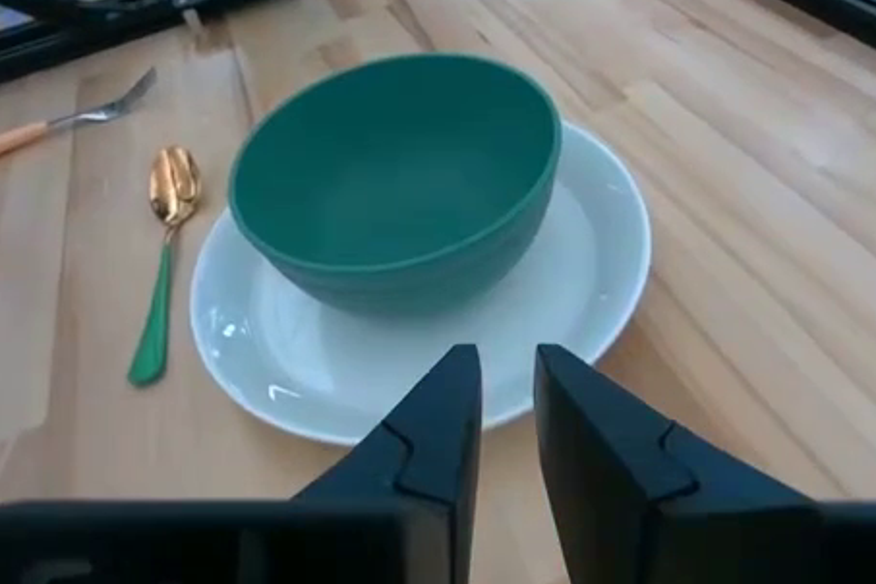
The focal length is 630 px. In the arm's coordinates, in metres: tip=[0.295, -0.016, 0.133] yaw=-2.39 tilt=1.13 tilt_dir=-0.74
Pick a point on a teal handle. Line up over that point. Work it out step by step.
Teal handle: pixel (147, 364)
Where the gripper would land: below the picture
Offset right in the picture ≈ -0.193 m
Offset up in the picture ≈ 0.117 m
Picture right, in the arm's axes = (cos(yaw), sin(yaw)) = (cos(-2.39), sin(-2.39)) = (-0.731, -0.683)
Picture up, in the arm's axes = (-sin(yaw), cos(yaw)) = (0.683, -0.731)
Move = offset right × picture right + offset up × picture up = -0.193 × (-0.731, -0.683) + 0.117 × (0.683, -0.731) = (0.221, 0.046) m
New position = tip + move = (0.295, -0.016) + (0.221, 0.046) = (0.516, 0.030) m
Distance to move = √(0.221² + 0.046²) = 0.226 m
Lined up before the move (within 0.02 m)? 0.226 ≥ 0.02, so no
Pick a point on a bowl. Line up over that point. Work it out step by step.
Bowl: pixel (393, 178)
Where the gripper would land: below the picture
Offset right in the picture ≈ -0.067 m
Offset up in the picture ≈ 0.212 m
Picture right, in the arm's axes = (cos(yaw), sin(yaw)) = (cos(-2.39), sin(-2.39)) = (-0.731, -0.683)
Picture up, in the arm's axes = (-sin(yaw), cos(yaw)) = (0.683, -0.731)
Move = offset right × picture right + offset up × picture up = -0.067 × (-0.731, -0.683) + 0.212 × (0.683, -0.731) = (0.194, -0.109) m
New position = tip + move = (0.295, -0.016) + (0.194, -0.109) = (0.489, -0.125) m
Distance to move = √(0.194² + (-0.109)²) = 0.223 m
Lined up before the move (within 0.02 m)? 0.223 ≥ 0.02, so no
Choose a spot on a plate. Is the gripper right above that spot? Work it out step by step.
Plate: pixel (316, 364)
Where the gripper would land: below the picture
Offset right in the picture ≈ -0.102 m
Offset up in the picture ≈ 0.106 m
Picture right, in the arm's axes = (cos(yaw), sin(yaw)) = (cos(-2.39), sin(-2.39)) = (-0.731, -0.683)
Picture up, in the arm's axes = (-sin(yaw), cos(yaw)) = (0.683, -0.731)
Move = offset right × picture right + offset up × picture up = -0.102 × (-0.731, -0.683) + 0.106 × (0.683, -0.731) = (0.147, -0.008) m
New position = tip + move = (0.295, -0.016) + (0.147, -0.008) = (0.442, -0.024) m
Distance to move = √(0.147² + (-0.008)²) = 0.147 m
Lined up (within 0.02 m)? 0.147 ≥ 0.02, so no
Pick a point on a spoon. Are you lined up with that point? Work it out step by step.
Spoon: pixel (175, 171)
Where the gripper would land: below the picture
Offset right in the picture ≈ -0.214 m
Offset up in the picture ≈ 0.254 m
Picture right, in the arm's axes = (cos(yaw), sin(yaw)) = (cos(-2.39), sin(-2.39)) = (-0.731, -0.683)
Picture up, in the arm's axes = (-sin(yaw), cos(yaw)) = (0.683, -0.731)
Move = offset right × picture right + offset up × picture up = -0.214 × (-0.731, -0.683) + 0.254 × (0.683, -0.731) = (0.330, -0.040) m
New position = tip + move = (0.295, -0.016) + (0.330, -0.040) = (0.625, -0.056) m
Distance to move = √(0.330² + (-0.040)²) = 0.332 m
Lined up (within 0.02 m)? 0.332 ≥ 0.02, so no
